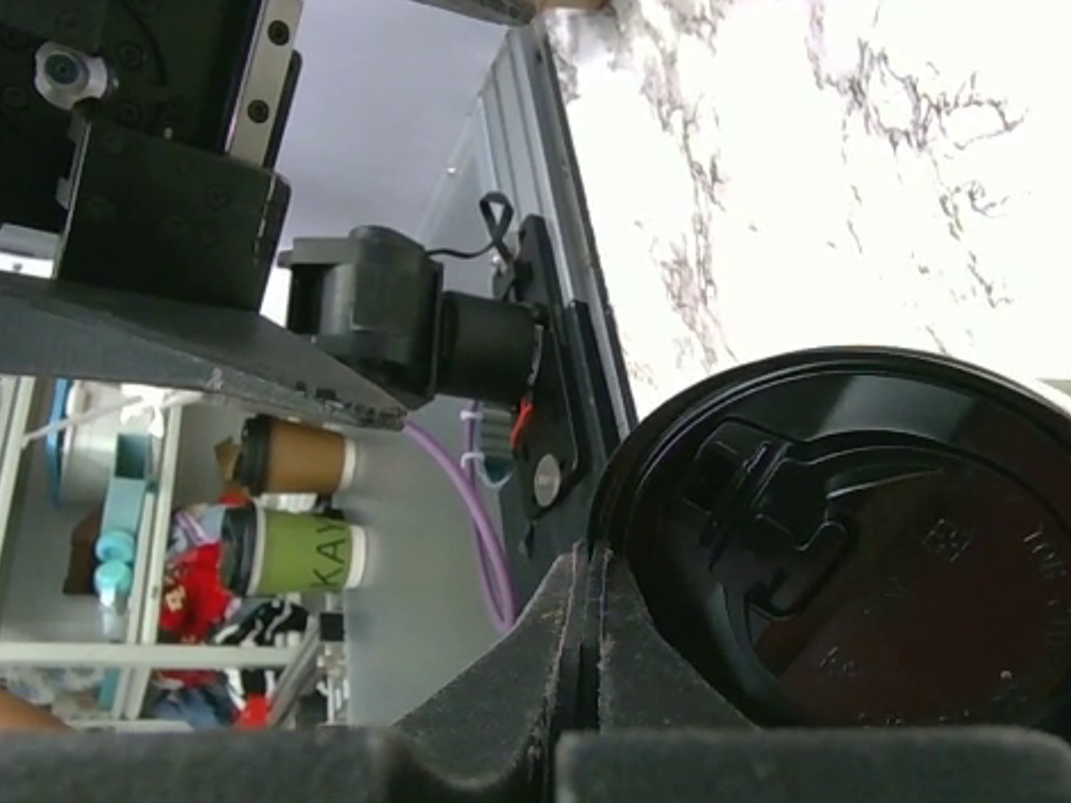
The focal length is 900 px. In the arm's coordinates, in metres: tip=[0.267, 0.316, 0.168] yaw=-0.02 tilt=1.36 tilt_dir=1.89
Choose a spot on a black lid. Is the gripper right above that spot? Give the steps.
Black lid: pixel (876, 537)
Where the gripper would land: (787, 593)
Gap right in the image ≈ 0.012 m
Gap up in the image ≈ 0.009 m
Image right, in the arm's axes = (cos(yaw), sin(yaw)) = (cos(-0.02), sin(-0.02)) = (1.000, -0.020)
Image up, in the arm's axes = (-sin(yaw), cos(yaw)) = (0.020, 1.000)
Move = gap right × image right + gap up × image up = 0.012 × (1.000, -0.020) + 0.009 × (0.020, 1.000) = (0.012, 0.009) m
New position = tip + move = (0.267, 0.316) + (0.012, 0.009) = (0.279, 0.325) m
Distance to move = √(0.012² + 0.009²) = 0.015 m
Lined up (within 0.02 m)? 0.015 < 0.02, so yes
